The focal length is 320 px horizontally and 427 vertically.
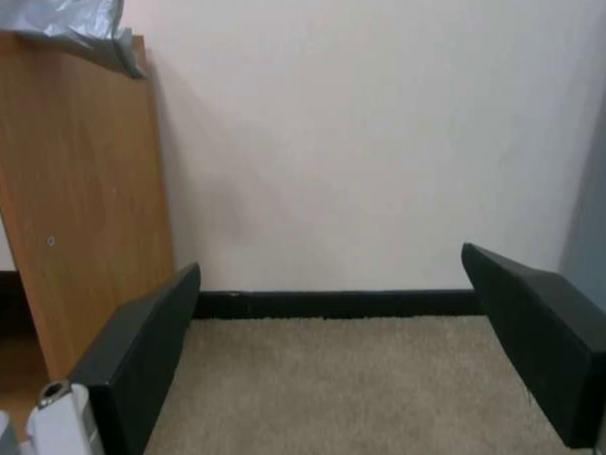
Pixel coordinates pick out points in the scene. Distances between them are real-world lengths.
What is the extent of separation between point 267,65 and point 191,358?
0.450 metres

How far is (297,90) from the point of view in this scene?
58.9 cm

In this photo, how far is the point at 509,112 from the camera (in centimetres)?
60.0

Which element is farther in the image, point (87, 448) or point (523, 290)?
point (523, 290)

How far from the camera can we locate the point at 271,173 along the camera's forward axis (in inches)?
25.08

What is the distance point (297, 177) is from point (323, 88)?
0.443 ft

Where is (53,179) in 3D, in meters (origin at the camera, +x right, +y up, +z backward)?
(-0.269, 0.039, -0.350)

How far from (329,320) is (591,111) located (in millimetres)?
595

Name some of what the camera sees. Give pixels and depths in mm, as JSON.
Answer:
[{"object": "garbage bag", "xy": [67, 19], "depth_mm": 306}]

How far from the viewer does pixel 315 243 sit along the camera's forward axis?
684 mm

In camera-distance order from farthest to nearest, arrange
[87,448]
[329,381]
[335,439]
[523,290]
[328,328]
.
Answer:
[328,328], [329,381], [335,439], [523,290], [87,448]

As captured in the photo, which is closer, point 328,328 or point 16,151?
point 16,151

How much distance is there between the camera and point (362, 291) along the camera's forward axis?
0.719 meters

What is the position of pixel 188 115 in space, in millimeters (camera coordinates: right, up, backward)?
(-211, 155, -603)

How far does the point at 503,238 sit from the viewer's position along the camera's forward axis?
680mm

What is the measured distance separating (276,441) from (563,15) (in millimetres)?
727

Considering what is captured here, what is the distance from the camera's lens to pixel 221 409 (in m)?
0.564

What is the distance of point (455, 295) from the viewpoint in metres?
0.720
